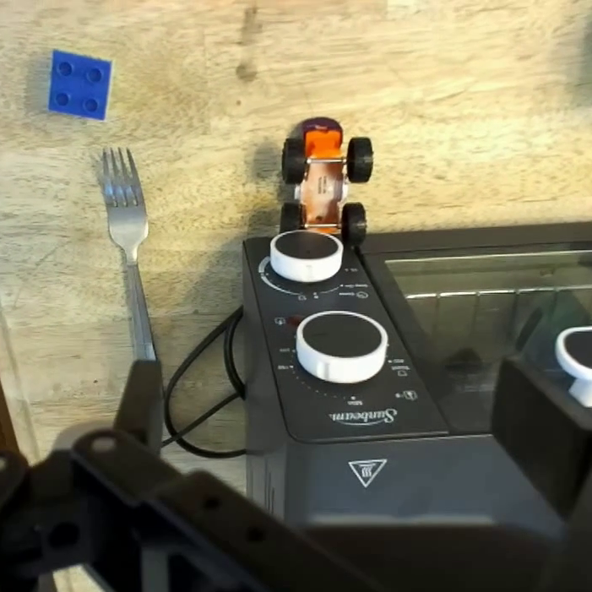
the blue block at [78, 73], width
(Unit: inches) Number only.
1.3
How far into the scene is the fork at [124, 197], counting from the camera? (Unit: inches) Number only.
16.3
